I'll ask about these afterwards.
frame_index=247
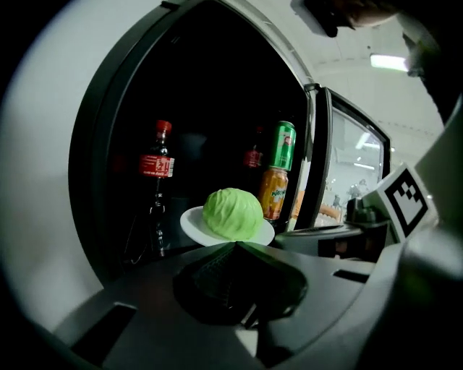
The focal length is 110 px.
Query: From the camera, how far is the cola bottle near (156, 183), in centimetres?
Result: about 14.9 centimetres
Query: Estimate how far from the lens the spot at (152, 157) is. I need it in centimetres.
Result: about 13.5 centimetres
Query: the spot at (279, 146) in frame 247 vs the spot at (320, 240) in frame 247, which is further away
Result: the spot at (279, 146) in frame 247
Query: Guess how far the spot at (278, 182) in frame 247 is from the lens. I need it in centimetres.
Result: about 21.3 centimetres
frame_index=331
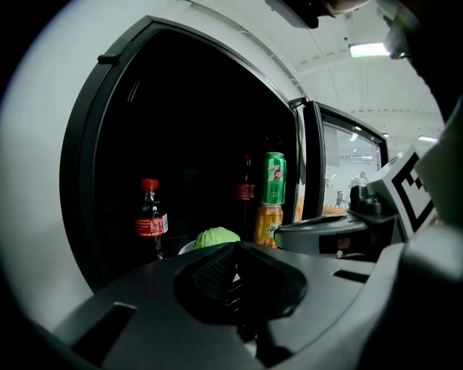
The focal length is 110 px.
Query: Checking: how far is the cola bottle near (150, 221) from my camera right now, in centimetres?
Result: about 14.0 centimetres
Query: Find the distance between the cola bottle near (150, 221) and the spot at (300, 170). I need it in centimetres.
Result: about 32.1 centimetres
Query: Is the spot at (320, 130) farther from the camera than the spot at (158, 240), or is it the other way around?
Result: the spot at (320, 130)
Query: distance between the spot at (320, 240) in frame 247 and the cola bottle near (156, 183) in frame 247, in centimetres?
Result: about 22.5 centimetres
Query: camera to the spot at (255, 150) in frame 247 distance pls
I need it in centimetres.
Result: about 26.2 centimetres
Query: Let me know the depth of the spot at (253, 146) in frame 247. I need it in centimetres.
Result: about 26.5 centimetres
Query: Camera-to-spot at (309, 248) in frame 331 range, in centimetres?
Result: about 8.9 centimetres
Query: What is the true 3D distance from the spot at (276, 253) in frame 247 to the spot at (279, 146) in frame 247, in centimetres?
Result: about 19.6 centimetres
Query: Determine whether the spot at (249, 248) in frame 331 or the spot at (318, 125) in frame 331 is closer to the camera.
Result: the spot at (249, 248) in frame 331
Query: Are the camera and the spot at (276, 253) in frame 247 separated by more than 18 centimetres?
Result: no
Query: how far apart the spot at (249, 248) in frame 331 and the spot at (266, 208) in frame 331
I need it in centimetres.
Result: about 14.0 centimetres
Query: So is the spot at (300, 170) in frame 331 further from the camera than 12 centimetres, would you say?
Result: yes
